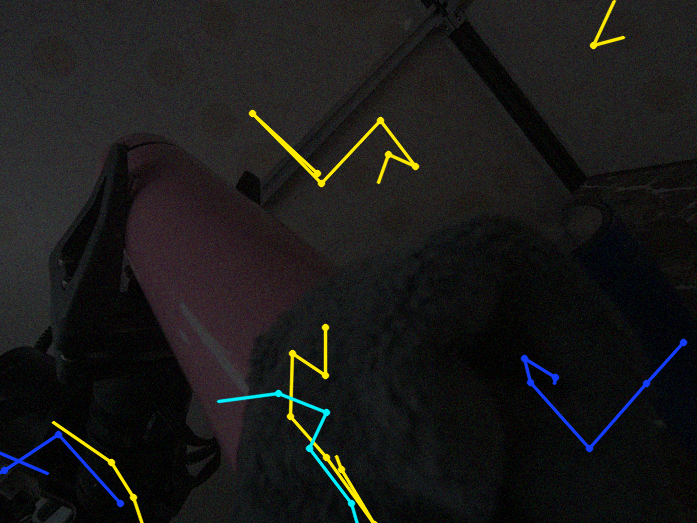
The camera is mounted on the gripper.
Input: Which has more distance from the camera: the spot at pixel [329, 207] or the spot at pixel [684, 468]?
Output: The spot at pixel [329, 207]
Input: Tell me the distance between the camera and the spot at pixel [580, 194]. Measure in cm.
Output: About 70.2 cm
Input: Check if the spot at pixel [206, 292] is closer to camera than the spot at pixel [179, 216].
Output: Yes
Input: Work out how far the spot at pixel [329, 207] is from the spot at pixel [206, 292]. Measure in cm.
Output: About 55.6 cm
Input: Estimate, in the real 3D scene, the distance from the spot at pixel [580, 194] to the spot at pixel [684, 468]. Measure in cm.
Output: About 48.2 cm
